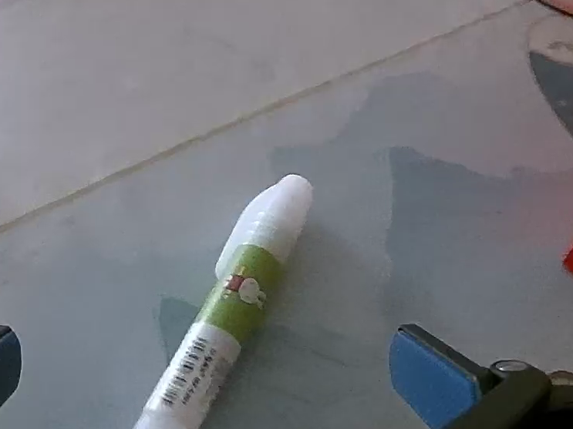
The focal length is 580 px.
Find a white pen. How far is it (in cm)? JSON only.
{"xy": [222, 331], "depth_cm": 17.8}
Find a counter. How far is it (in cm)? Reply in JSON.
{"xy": [28, 141], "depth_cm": 25.0}
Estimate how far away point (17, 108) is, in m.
0.263
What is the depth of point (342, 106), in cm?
27.8
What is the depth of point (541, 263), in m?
0.222
